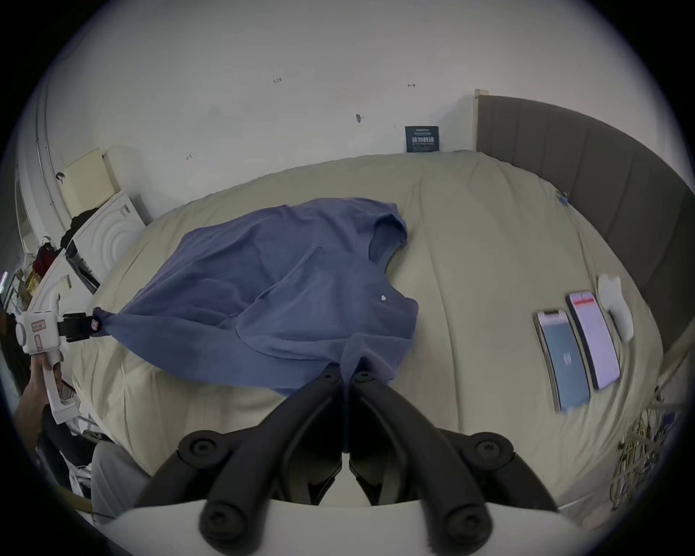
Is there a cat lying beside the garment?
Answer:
No, there isn't.
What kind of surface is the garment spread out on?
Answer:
A bed with a fitted sheet
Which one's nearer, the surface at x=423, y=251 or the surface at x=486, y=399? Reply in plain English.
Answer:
Pretty sure it's the surface at x=486, y=399.
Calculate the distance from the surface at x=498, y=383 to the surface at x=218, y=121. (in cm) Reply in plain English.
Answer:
Around 136.6 centimetres, point to point.
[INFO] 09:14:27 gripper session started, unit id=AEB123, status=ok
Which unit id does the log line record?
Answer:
The log line records unit id AEB123.
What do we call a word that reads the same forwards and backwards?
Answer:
A word that reads the same in both directions is called a palindrome.
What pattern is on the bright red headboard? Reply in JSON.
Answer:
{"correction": "The headboard is grey, not bright red", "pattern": "vertical panels"}
